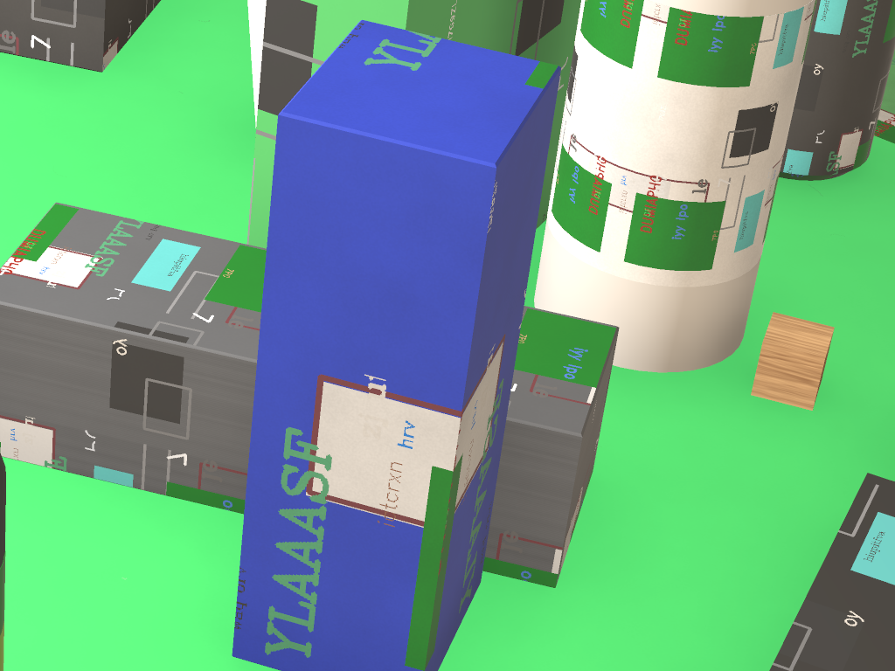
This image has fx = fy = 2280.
Question: Seen from the camera, which is farther off, the box @ (387, 348) or the cube @ (792, 361)? Tell me briefly.
Answer: Probably the cube.

Question: What is the distance between the camera and the surface at (193, 588) in centimeters? Tell me briefly.
Answer: Around 76.0 cm.

Question: Out of the surface at (396, 150) and the surface at (101, 372), which is closer in? Tell me briefly.
Answer: The closer one is the surface at (396, 150).

